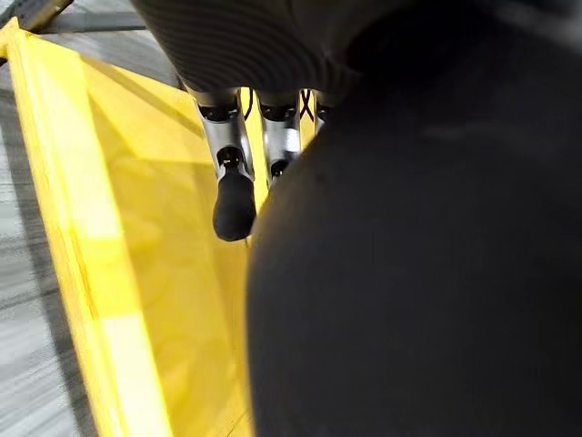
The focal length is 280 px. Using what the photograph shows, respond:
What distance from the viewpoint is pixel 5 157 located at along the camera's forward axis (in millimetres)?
401

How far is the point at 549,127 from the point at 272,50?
5.9cm

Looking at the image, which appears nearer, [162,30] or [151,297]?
[162,30]

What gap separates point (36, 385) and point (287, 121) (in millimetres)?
535

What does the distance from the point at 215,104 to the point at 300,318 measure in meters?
0.088

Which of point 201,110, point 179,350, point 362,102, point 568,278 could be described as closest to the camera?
point 568,278

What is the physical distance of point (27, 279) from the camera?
1.349ft

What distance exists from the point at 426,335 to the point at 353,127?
0.146ft

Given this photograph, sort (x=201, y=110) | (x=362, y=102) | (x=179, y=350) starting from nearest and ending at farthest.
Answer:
(x=362, y=102)
(x=201, y=110)
(x=179, y=350)

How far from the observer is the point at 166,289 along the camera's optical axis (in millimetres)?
513

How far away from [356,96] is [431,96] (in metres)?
0.018

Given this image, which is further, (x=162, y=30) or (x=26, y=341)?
(x=26, y=341)

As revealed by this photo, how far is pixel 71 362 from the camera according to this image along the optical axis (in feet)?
1.461

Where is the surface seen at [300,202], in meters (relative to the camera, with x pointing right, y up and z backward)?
(0.001, 0.008, -0.068)

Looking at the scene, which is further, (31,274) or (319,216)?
(31,274)

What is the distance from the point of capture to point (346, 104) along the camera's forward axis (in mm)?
68

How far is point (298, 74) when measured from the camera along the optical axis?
75mm

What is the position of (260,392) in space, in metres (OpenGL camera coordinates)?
(-0.009, -0.037, -0.067)

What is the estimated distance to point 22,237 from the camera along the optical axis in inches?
16.19

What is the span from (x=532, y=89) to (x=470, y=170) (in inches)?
0.64

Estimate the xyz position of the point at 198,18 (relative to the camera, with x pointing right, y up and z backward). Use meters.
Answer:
(-0.022, 0.048, -0.063)

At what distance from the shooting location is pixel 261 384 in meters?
0.067

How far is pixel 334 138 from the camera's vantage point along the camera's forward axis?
0.216ft
